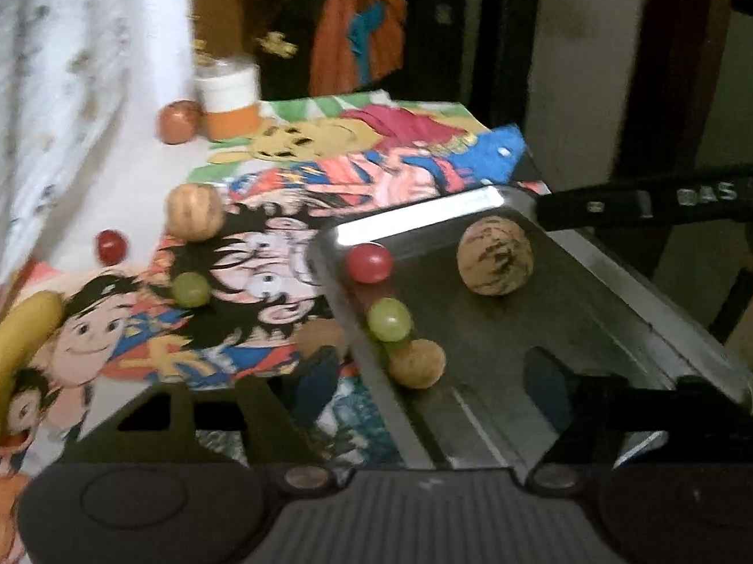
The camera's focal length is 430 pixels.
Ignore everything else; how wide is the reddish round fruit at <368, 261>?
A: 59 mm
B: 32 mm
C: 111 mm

B: 32 mm

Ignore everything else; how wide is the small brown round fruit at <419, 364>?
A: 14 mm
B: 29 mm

B: 29 mm

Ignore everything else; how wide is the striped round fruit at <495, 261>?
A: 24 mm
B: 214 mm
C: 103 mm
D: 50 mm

D: 50 mm

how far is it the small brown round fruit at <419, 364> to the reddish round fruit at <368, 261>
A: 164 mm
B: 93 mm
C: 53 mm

B: 93 mm

